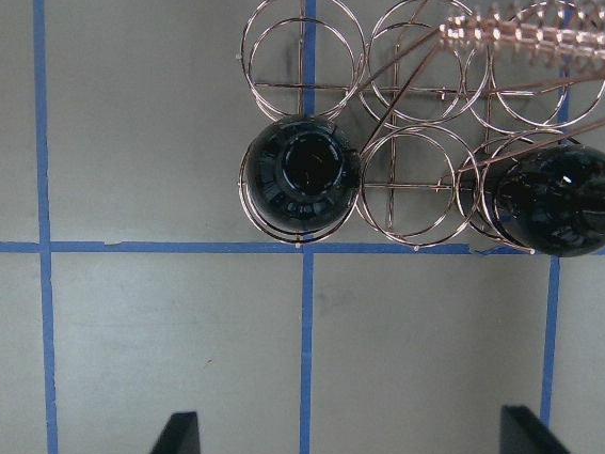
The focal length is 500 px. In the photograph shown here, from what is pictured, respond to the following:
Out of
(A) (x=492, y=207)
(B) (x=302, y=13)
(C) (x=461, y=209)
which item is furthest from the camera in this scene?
(B) (x=302, y=13)

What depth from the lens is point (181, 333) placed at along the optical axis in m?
0.47

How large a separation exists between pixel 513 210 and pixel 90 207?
0.36 meters

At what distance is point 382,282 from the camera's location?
47.1 centimetres

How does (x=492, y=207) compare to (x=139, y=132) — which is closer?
(x=492, y=207)

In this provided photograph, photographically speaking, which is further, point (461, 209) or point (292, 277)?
point (292, 277)

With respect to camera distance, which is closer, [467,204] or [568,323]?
[467,204]

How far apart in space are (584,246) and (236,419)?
34.4cm

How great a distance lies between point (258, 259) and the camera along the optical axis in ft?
1.53

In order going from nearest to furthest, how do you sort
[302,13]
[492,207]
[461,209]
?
[492,207], [461,209], [302,13]

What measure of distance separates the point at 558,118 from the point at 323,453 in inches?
15.39

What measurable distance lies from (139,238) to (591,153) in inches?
14.62

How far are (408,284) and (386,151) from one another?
128 mm

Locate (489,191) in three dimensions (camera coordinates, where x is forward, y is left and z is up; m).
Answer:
(0.354, -0.134, 0.025)

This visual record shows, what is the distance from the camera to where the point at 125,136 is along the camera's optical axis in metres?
0.46

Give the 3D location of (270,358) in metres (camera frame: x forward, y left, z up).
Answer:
(0.475, 0.031, -0.126)

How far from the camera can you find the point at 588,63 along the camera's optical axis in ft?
0.48

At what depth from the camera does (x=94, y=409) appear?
47.7 centimetres

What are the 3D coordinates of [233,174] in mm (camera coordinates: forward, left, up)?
(461, 64, 48)

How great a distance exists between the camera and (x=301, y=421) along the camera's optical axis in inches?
18.91

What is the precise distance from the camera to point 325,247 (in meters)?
0.47

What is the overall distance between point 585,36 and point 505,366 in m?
0.41

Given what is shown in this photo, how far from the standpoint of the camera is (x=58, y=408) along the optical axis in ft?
1.56
